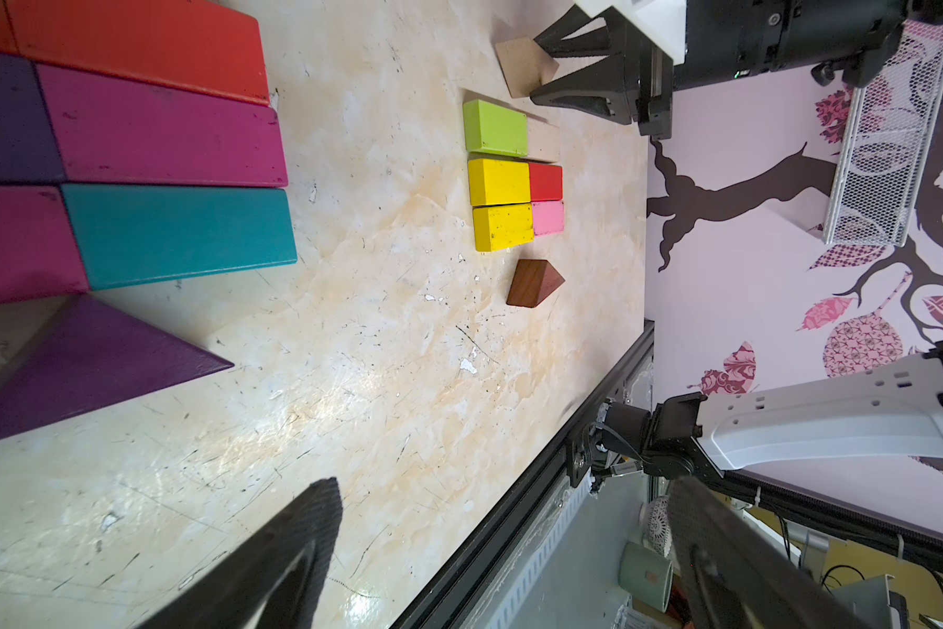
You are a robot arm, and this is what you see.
<question>what's the side-to-side gap from the fingers to the pink block located at (x=135, y=132)
[centimeters]</question>
<answer>11.3 left</answer>
<question>Identify whether the purple triangle is left or right of the gripper in the image.</question>
<answer>left</answer>
<question>What's the fingertip-to-target distance if the target is the brown block located at (x=536, y=280) in centimeters?</question>
<answer>21.5</answer>
<question>wrist view, how much up or down to line the jaws with the pink block located at (x=135, y=132) in centimeters?</question>
<answer>8.3 up</answer>
<question>Quick one: in the hand's frame, is the purple triangle up or down from the tool line, and how far in centimeters?</question>
<answer>3.1 up</answer>
